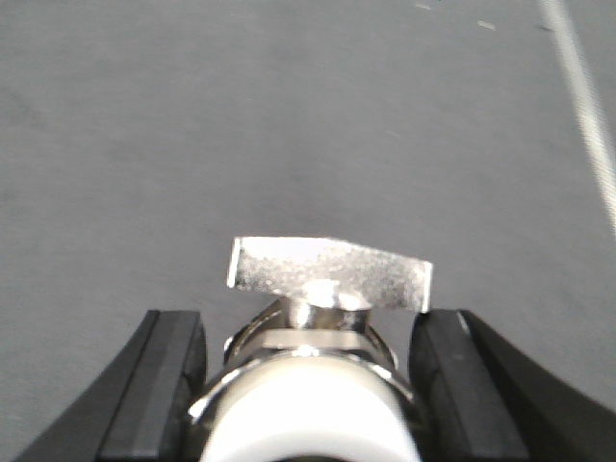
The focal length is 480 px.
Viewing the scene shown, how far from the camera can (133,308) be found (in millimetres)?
414

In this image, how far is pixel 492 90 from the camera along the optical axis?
22.21 inches

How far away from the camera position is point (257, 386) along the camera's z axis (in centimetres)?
8.4

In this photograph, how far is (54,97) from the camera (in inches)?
20.53

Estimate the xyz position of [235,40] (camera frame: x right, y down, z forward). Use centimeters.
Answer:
(-8.8, -21.3, 58.3)

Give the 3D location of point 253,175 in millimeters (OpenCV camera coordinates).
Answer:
(-56, -42, 497)

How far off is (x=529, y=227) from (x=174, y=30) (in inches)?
18.09

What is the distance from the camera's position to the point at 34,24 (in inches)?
22.22

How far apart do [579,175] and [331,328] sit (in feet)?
1.62

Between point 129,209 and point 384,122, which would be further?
point 384,122

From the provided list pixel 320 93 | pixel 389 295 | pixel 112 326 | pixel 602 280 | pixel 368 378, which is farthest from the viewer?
pixel 320 93

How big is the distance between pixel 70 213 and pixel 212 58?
0.24 meters

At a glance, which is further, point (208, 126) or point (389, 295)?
point (208, 126)

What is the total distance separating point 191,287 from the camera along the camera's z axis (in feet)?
1.41

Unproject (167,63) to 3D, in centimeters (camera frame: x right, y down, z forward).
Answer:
(-16.5, -18.1, 56.7)

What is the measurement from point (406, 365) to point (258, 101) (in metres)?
0.34

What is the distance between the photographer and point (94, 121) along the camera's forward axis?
52.4 cm

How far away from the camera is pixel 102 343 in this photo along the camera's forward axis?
0.39 m

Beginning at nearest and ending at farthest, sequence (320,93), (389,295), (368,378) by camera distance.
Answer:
(368,378), (389,295), (320,93)

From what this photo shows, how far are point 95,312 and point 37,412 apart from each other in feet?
0.28

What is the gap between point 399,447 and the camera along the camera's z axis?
7.1 centimetres

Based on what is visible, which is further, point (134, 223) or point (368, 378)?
point (134, 223)

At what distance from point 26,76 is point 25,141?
0.09 metres
